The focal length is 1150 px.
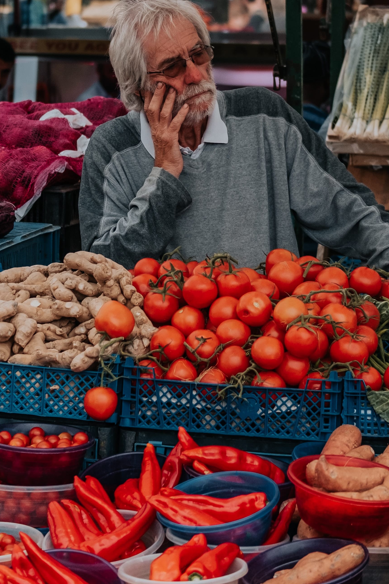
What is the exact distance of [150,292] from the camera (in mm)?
3665

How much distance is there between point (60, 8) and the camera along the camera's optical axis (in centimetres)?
1155

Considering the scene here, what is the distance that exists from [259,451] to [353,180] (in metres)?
1.62

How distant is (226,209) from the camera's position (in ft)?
14.2

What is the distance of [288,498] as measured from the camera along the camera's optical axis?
3252 mm

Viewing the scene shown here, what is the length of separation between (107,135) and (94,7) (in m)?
7.33

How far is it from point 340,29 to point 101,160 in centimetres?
305

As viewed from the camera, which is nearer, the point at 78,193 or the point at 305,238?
the point at 78,193

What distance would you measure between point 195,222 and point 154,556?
167 cm

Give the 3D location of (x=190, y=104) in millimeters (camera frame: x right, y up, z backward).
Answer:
(-15, 700, -4254)

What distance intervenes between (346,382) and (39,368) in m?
0.91

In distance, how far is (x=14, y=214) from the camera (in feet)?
15.3

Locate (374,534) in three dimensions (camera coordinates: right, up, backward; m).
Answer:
(0.45, -0.60, -2.96)

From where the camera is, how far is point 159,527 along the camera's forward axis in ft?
10.3

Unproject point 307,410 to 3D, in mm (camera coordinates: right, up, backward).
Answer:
(324, -336, -3372)

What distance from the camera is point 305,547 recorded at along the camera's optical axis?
2891mm

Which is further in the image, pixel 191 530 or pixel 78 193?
pixel 78 193

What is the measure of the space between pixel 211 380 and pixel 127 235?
2.84 ft

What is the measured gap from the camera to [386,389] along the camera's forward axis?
11.3ft

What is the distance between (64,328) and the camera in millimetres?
3616

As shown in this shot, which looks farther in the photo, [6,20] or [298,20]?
[6,20]

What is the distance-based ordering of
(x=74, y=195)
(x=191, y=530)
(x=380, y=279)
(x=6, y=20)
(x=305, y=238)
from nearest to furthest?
1. (x=191, y=530)
2. (x=380, y=279)
3. (x=74, y=195)
4. (x=305, y=238)
5. (x=6, y=20)

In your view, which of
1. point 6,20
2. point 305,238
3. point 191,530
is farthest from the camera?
point 6,20
